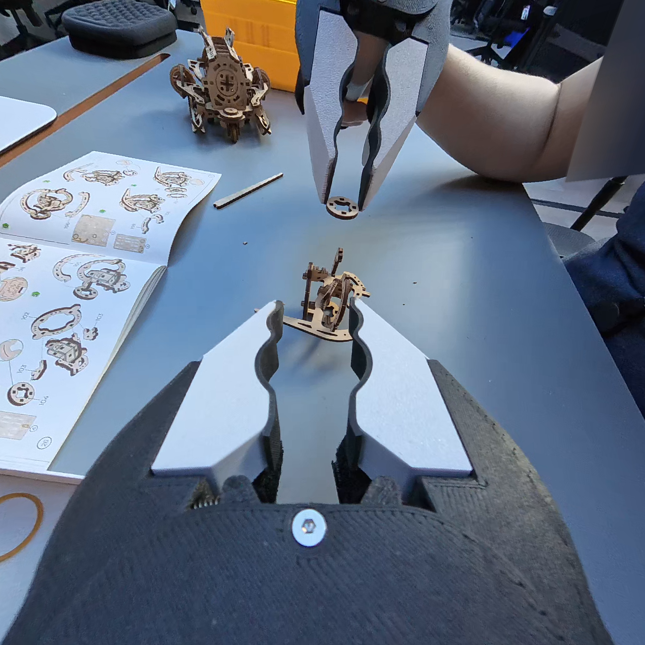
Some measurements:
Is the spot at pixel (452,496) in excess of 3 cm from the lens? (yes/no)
yes

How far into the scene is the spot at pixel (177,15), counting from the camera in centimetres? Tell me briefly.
The camera is separated from the spot at pixel (177,15) by 317.0 cm.

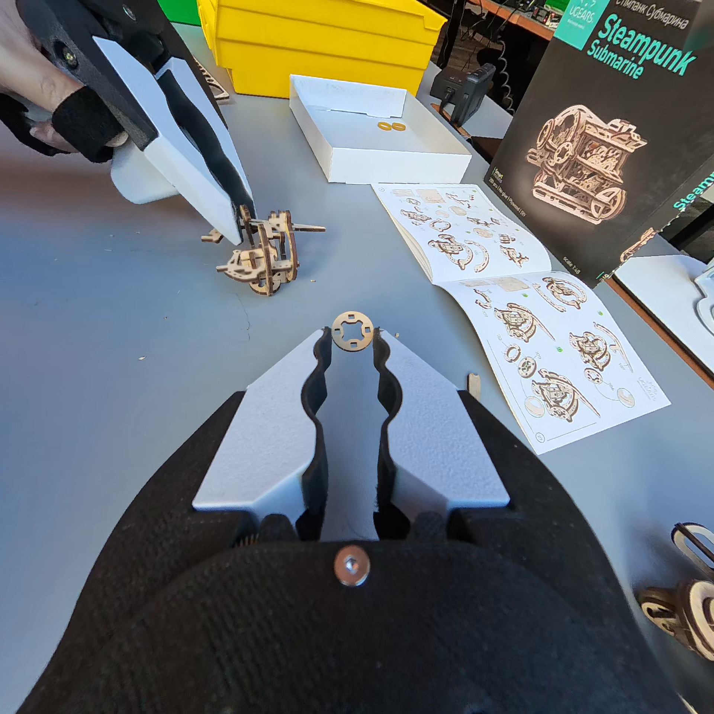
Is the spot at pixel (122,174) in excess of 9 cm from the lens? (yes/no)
yes

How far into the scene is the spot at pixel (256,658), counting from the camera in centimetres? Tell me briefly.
The camera is separated from the spot at pixel (256,658) by 4.1 cm.

